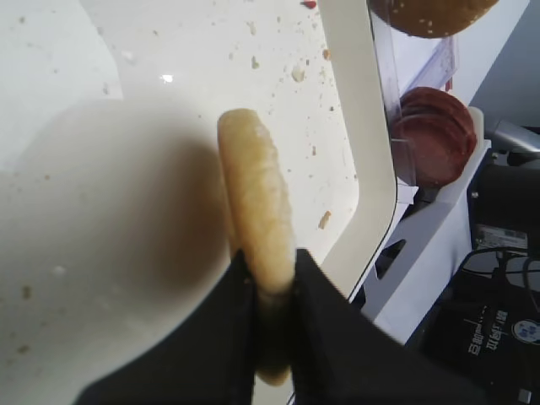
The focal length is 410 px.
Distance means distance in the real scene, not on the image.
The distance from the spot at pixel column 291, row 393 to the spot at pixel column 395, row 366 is 17.8 cm.
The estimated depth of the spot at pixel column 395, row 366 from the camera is 6.1 cm.
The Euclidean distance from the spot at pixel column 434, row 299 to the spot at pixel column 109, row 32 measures 51.2 cm.
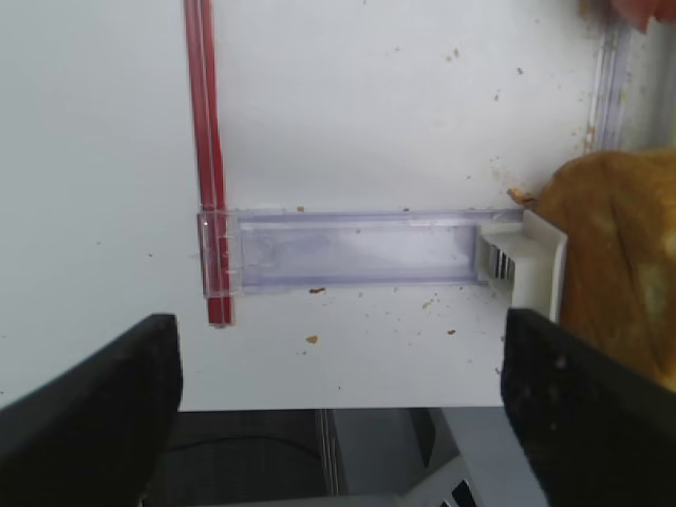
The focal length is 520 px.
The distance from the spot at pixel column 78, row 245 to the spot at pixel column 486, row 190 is 18.0 cm.
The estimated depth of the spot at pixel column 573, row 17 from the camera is 20.8 cm.
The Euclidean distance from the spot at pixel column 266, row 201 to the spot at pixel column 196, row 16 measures 7.8 cm.
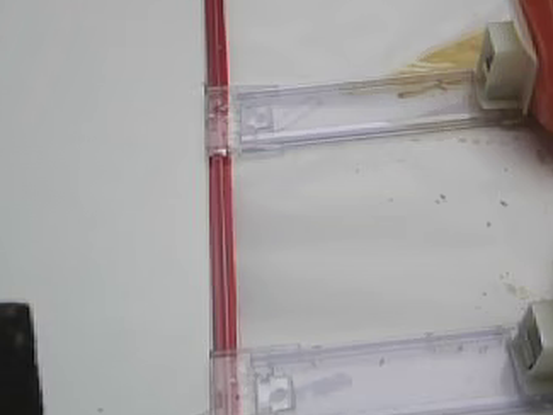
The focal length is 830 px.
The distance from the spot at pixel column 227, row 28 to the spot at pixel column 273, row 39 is 2.6 cm.
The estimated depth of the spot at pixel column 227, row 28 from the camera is 44.1 cm.
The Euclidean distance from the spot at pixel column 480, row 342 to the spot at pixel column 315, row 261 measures 7.8 cm.
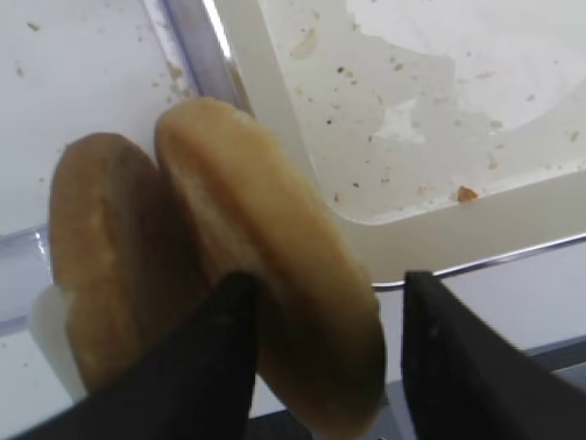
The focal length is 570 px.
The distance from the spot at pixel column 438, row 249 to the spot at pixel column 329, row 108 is 5.6 cm.
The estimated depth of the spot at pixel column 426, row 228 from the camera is 18.6 cm.
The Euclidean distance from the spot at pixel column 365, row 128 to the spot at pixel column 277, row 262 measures 8.5 cm.
